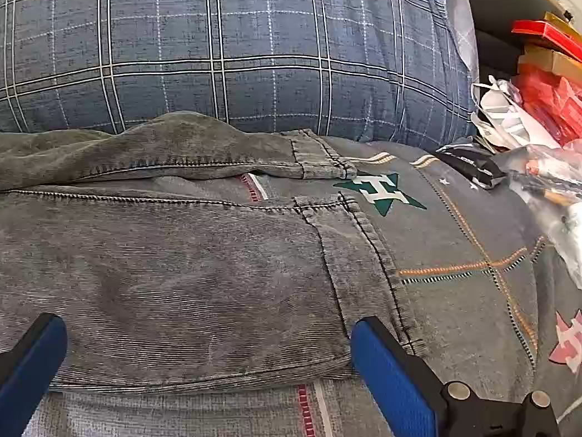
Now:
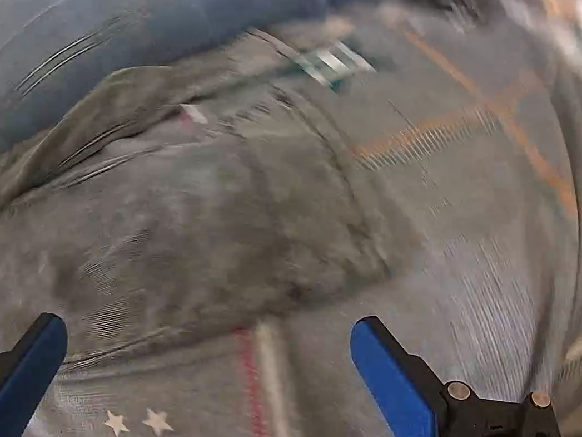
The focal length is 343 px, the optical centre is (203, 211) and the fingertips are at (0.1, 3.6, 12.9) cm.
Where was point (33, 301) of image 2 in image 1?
[62, 304]
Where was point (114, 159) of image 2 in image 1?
[176, 195]
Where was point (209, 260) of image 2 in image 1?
[279, 322]
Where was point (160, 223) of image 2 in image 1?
[228, 275]
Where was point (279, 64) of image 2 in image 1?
[332, 170]
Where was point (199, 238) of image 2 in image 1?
[268, 300]
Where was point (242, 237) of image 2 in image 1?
[310, 310]
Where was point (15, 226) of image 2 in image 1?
[39, 213]
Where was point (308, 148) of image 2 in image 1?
[366, 254]
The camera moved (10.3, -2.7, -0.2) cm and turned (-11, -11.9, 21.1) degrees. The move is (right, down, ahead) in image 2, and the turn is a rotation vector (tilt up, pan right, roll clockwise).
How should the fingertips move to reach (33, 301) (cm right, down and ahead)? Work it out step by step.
Same point in image 1: (62, 304)
Lens distortion: too large to triangulate
Depth ~ 23.7 cm
Right of the camera ~ -13.2 cm
Down from the camera ~ 7.0 cm
From the fingertips = (right, down, depth) - fingertips = (-13.2, 7.0, 23.7) - (0.1, 3.6, 12.9) = (-13.3, 3.4, 10.8) cm
Would closing now pinch that exact spot? no
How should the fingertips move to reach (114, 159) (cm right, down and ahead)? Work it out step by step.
Same point in image 1: (176, 195)
Lens distortion: small
With the camera's turn undone = (176, 195) rotated by (11, 11.9, -21.1) degrees = (230, 127)
Shift in x = 230 - 114 = 116 px
Pixels from centre = 230 - 203 = 27 px
Depth = (focal length * move right - pixels from centre * move ahead) / shift = (343 * 10.3 - 27 * (-0.2)) / 116 = (3532.9 - (-5.4)) / 116 = 3538.3 / 116 = 30.5 cm
Right of the camera ~ -8.2 cm
Down from the camera ~ -4.7 cm
From the fingertips = (right, down, depth) - fingertips = (-8.2, -4.7, 30.5) - (0.1, 3.6, 12.9) = (-8.3, -8.3, 17.6) cm
Would closing now pinch that exact spot? no
